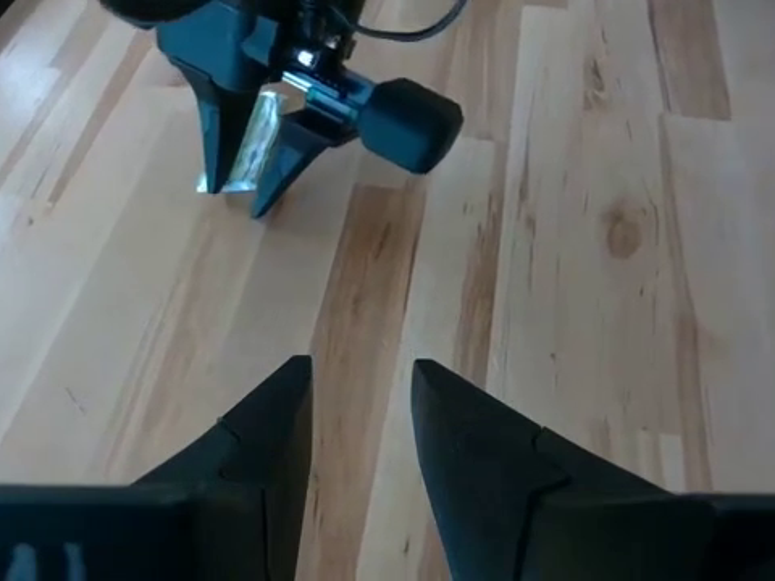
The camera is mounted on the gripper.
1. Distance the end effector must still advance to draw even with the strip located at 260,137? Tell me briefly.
I'd say 23.2 cm.
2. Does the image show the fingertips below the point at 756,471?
No.
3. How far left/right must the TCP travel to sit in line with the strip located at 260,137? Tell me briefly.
That's 4.9 cm left.
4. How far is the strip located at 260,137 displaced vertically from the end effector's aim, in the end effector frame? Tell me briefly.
Target offset 3.8 cm up.
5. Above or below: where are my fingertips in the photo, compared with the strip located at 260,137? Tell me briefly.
The fingertips appear below the strip located at 260,137 in the photo.
